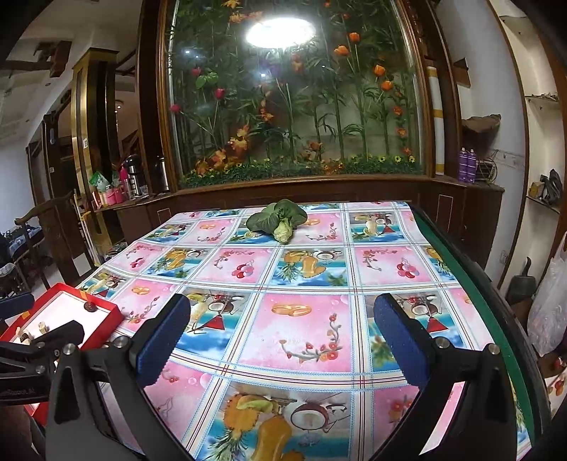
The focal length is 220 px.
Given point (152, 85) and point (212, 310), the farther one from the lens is point (152, 85).
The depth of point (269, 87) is 1150 millimeters.
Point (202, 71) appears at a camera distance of 1145 millimeters.
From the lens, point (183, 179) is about 1513 millimeters away.
